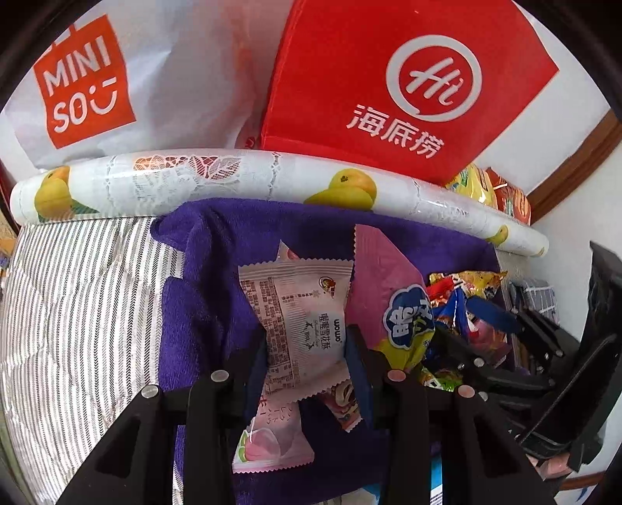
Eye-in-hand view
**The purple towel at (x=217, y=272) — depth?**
The picture puts the purple towel at (x=217, y=272) at a depth of 15.2 centimetres.

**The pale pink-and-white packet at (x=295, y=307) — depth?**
The picture puts the pale pink-and-white packet at (x=295, y=307) at a depth of 10.6 centimetres.

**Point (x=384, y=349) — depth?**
The picture puts point (x=384, y=349) at a depth of 12.2 centimetres.

